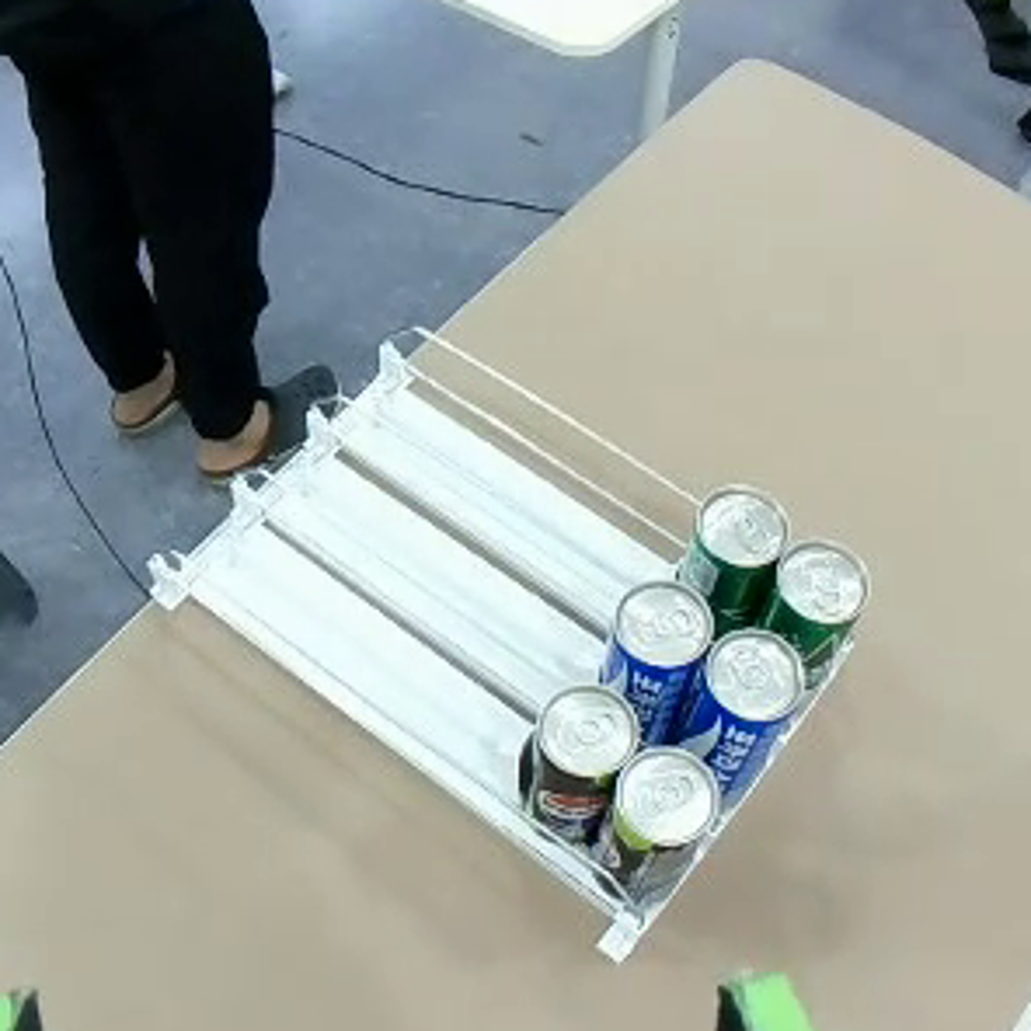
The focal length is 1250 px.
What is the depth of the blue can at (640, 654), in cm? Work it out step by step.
Physical size ~ 4.7 cm
Edges: (609, 643), (694, 675)
Size in the image = sqrt((694 - 609)**2 + (675 - 643)**2) = 91 px
Depth = focal length * physical size / size in the image = 1250 * 4.7 / 91 = 64.6 cm
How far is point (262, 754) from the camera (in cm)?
75.8
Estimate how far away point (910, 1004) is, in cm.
66.4
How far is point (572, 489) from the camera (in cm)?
84.0
